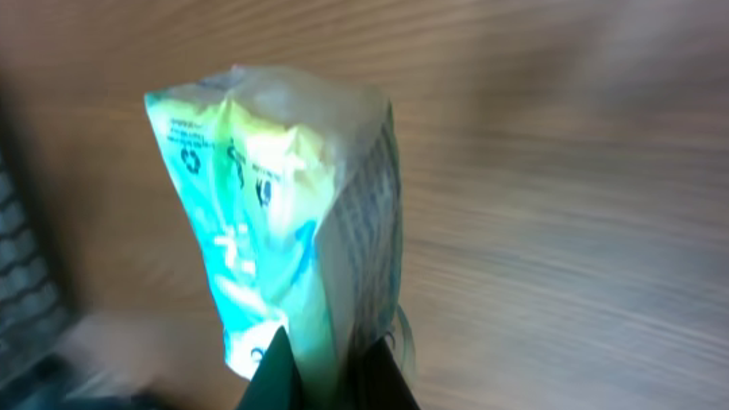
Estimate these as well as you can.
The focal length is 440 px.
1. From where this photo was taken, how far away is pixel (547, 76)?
~18.1 cm.
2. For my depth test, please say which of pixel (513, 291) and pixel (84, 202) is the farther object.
Pixel (84, 202).
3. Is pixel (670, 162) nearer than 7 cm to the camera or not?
Nope.
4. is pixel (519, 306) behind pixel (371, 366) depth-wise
Yep.
